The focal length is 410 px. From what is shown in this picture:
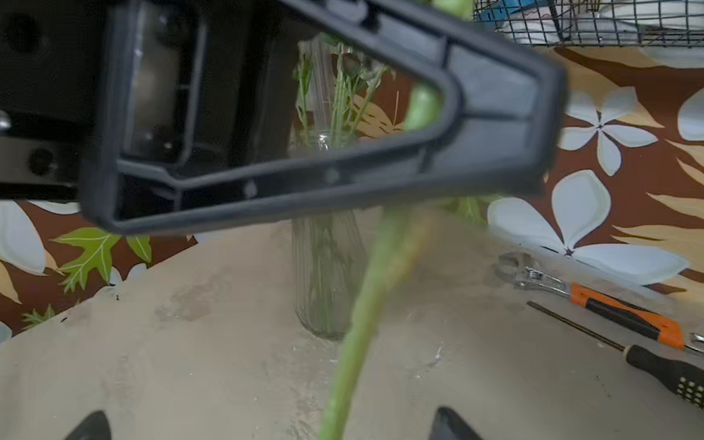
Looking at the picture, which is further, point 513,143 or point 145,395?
point 145,395

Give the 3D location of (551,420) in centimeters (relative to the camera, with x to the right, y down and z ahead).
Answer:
(16.8, 16.4, 41.1)

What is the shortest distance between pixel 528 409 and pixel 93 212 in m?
0.433

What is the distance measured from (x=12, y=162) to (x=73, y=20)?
0.096ft

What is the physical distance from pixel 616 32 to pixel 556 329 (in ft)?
0.932

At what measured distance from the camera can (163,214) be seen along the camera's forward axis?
0.247 feet

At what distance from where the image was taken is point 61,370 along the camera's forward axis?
481 mm

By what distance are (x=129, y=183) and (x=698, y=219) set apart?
0.579 meters

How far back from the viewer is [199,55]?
77 millimetres

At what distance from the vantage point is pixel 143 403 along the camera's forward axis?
437 millimetres

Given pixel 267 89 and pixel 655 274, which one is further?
pixel 655 274

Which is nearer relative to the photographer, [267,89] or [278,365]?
[267,89]

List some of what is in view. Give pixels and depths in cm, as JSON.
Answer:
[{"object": "orange-handled wrench", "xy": [600, 302], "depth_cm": 50.3}, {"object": "screwdriver", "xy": [701, 393], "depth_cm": 40.5}]

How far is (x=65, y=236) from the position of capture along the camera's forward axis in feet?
1.952

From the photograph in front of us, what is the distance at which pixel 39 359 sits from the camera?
498mm

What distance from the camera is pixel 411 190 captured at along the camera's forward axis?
68 mm

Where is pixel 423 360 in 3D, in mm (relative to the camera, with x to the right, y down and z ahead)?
(70, 140, 469)

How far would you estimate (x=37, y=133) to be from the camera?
7.1 centimetres
